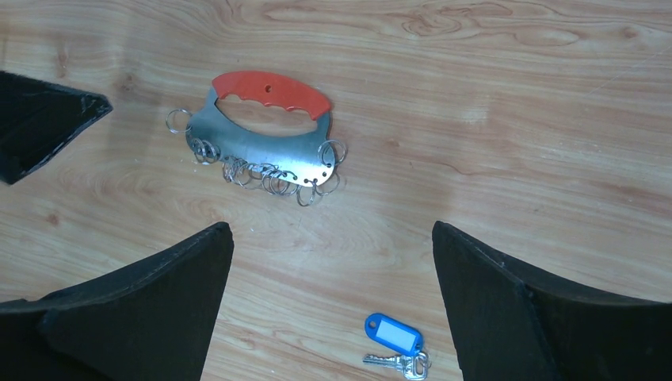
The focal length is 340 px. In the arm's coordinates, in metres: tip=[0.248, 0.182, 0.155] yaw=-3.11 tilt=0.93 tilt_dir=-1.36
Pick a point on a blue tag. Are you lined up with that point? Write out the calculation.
Blue tag: at (388, 332)
Spot straight below the gripper: (366, 215)
Error right in the picture: about 0.018 m
Error up in the picture: about -0.097 m
Picture right, in the arm's axes = (cos(yaw), sin(yaw)) = (cos(-3.11), sin(-3.11)) = (-1.000, -0.032)
Picture up, in the arm's axes = (-sin(yaw), cos(yaw)) = (0.032, -1.000)
Move = error right * picture right + error up * picture up = 0.018 * (-1.000, -0.032) + (-0.097) * (0.032, -1.000) = (-0.021, 0.096) m
New position = tip + move = (0.248, 0.182) + (-0.021, 0.096) = (0.227, 0.278) m
Distance to move = sqrt((-0.021)^2 + 0.096^2) = 0.098 m
Lined up (within 0.02 m)? 0.098 >= 0.02, so no
